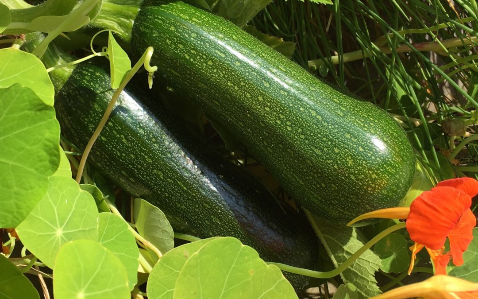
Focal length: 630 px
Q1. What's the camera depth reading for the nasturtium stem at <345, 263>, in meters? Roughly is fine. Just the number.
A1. 0.55

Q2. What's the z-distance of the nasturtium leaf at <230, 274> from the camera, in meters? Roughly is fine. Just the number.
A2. 0.48

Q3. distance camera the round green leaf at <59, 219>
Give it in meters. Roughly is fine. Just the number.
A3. 0.50

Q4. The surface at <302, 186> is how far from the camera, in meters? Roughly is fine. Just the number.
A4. 0.65

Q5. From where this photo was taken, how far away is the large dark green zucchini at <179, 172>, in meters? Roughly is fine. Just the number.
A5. 0.66

